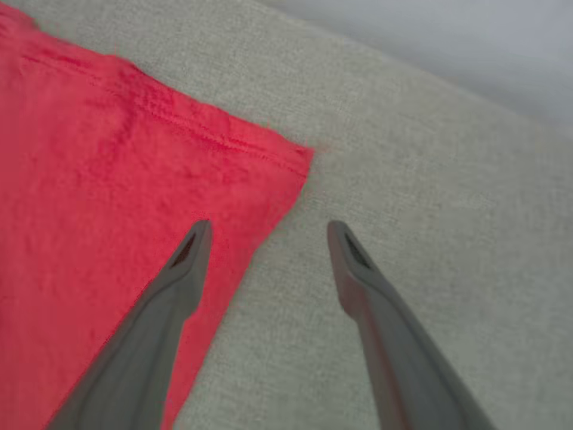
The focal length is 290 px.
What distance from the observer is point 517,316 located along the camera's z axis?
0.635 ft

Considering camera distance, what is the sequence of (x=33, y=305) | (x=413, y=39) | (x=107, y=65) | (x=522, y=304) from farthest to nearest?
(x=413, y=39) > (x=522, y=304) > (x=107, y=65) > (x=33, y=305)

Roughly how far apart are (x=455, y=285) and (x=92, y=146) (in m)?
0.235

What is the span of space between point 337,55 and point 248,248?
0.142 meters

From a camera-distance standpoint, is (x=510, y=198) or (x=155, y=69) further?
(x=510, y=198)

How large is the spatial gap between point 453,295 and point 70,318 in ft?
0.735

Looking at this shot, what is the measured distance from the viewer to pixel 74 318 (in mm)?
150

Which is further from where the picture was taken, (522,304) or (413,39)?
(413,39)

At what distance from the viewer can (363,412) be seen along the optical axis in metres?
0.173

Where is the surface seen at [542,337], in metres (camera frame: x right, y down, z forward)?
(0.167, 0.080, 0.196)

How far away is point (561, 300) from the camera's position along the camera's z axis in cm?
20.1

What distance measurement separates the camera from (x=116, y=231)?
158 mm

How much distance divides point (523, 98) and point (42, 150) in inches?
17.37

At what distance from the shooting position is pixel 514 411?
190 millimetres

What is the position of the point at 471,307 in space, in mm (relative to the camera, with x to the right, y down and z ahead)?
(115, 58, 188)

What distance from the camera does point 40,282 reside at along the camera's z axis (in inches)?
5.87

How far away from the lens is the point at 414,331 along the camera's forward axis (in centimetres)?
6.7
